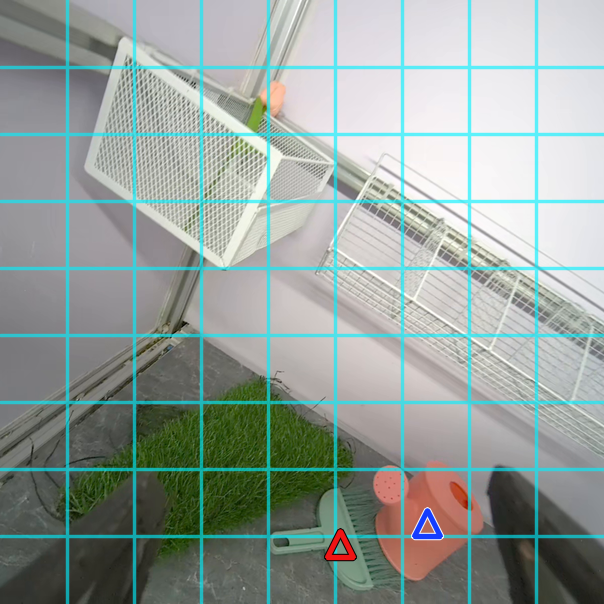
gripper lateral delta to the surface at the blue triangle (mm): right 142
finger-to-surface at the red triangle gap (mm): 438
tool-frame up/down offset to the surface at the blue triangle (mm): down 357
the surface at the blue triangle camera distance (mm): 442
